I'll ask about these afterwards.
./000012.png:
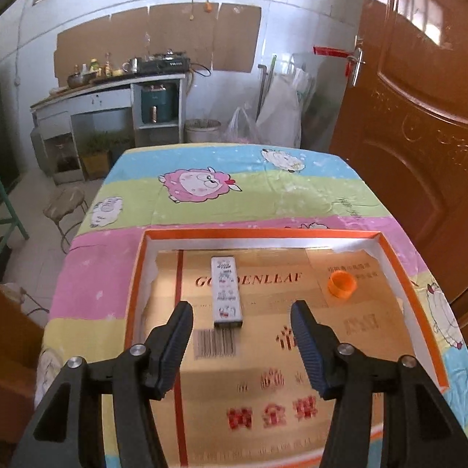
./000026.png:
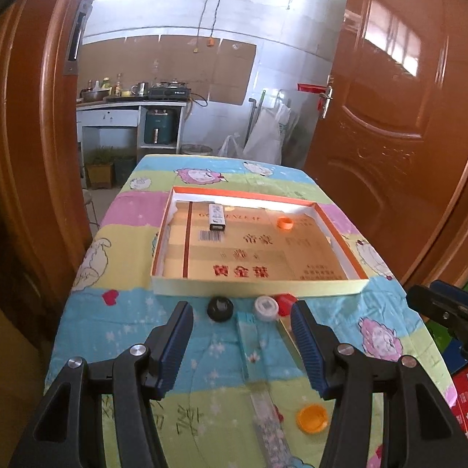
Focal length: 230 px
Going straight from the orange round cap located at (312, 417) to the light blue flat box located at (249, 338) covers 11 cm.
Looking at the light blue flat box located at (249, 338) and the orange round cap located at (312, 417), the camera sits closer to the orange round cap.
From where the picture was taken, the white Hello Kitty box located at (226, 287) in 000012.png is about 21 cm away.
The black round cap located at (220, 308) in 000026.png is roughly 3 cm across.
